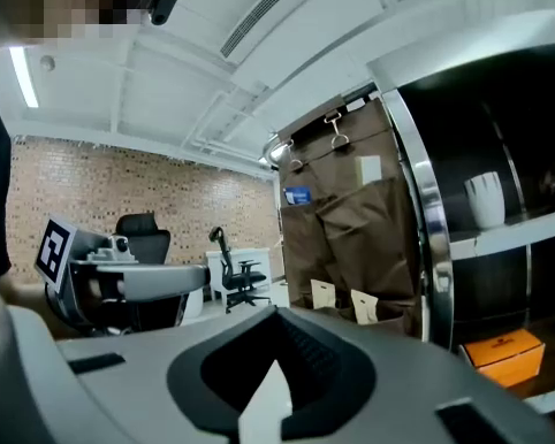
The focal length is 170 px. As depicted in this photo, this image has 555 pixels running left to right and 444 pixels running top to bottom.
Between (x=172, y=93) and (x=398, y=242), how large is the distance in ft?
8.959

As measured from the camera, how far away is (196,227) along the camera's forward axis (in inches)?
109.22

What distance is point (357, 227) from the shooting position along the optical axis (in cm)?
21.4

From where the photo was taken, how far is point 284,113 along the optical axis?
241.4 centimetres

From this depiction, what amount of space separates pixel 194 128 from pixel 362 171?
110.70 inches

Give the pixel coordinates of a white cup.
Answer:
(484,199)

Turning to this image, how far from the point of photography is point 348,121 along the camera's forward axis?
270 mm

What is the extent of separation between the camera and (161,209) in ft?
7.891

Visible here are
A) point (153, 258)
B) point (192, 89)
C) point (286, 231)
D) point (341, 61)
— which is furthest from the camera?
point (192, 89)

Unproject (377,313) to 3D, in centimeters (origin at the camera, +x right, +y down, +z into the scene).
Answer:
(14.9, 13.9, 22.6)

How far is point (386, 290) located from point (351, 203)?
0.136 meters

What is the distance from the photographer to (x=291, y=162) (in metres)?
0.354

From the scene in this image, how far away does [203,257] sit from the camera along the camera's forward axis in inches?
109.24

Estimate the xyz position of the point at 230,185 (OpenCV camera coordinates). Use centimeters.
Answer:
(-93.7, -72.6, 338.4)

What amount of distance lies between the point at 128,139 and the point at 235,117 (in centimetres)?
174.5

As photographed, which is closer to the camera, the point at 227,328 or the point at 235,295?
the point at 227,328

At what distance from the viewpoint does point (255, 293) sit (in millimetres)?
2702

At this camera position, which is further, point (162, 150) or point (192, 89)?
point (162, 150)
